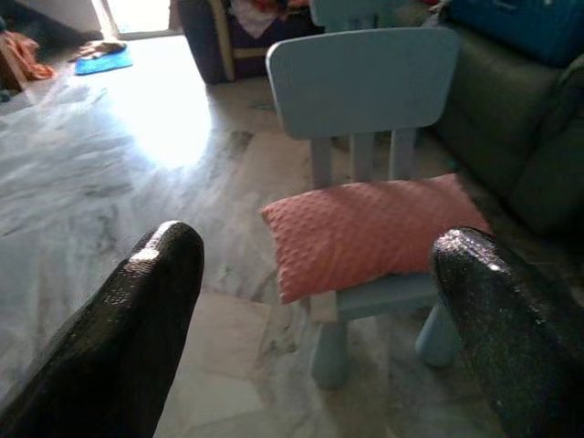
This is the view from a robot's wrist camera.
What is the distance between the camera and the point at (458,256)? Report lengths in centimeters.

Roughly 8.9 cm.

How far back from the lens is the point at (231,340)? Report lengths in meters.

The point at (231,340) sits about 0.934 m away.

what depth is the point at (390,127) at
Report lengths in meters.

That's 0.757 m.

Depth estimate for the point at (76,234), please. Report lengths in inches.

That's 48.8 in.

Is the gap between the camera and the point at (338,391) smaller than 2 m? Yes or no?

Yes

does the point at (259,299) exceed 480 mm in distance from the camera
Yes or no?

Yes

